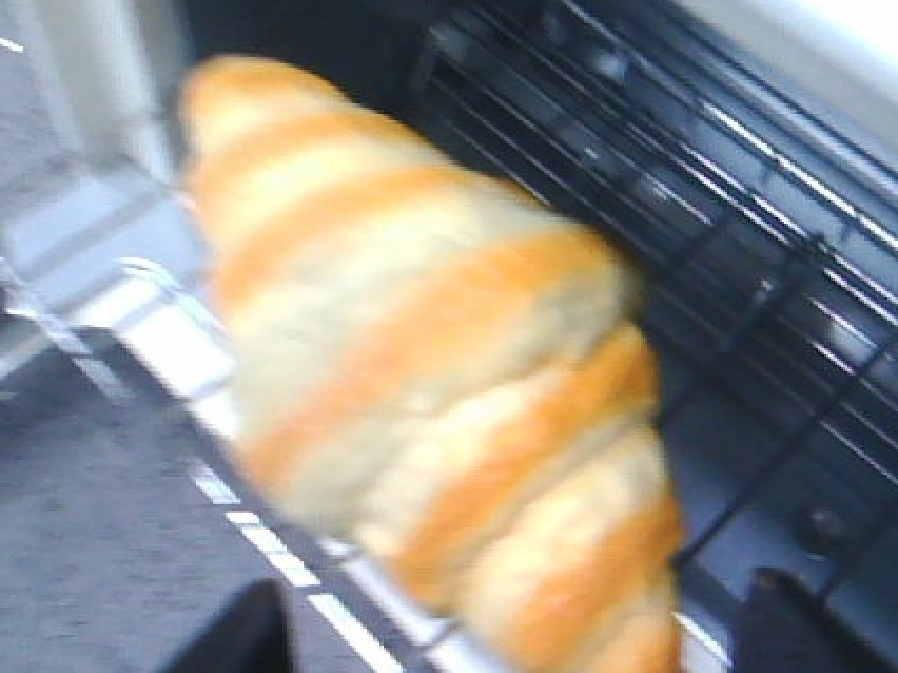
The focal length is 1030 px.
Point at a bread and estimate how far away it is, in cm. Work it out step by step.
Location: (443, 387)
Edges: (331, 533), (549, 212)
Size in the image = sqrt((549 - 331)^2 + (533 - 212)^2) = 388 px
True size: about 7.0 cm
Distance from the camera = focal length * true size / size in the image = 1030 * 7.0 / 388 = 18.6 cm
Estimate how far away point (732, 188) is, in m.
0.310
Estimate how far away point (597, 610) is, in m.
0.172
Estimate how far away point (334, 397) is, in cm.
17.4
